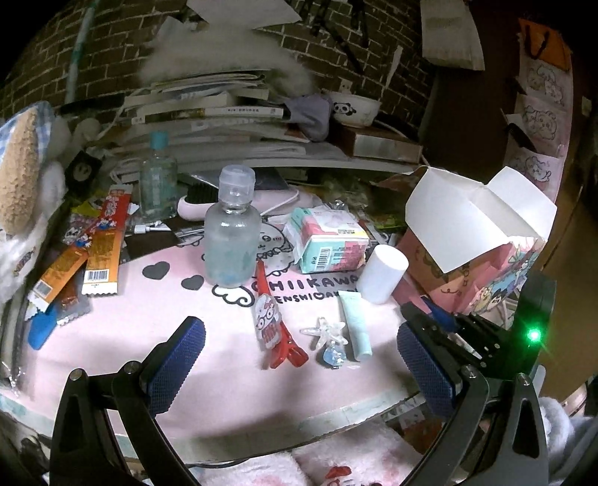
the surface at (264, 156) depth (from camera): 12.0 inches.
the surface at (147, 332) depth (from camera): 5.7 inches.
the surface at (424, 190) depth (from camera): 9.6 inches.
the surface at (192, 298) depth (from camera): 7.3 inches.
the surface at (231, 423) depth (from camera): 4.5 inches.
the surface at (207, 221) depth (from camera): 6.8 inches.
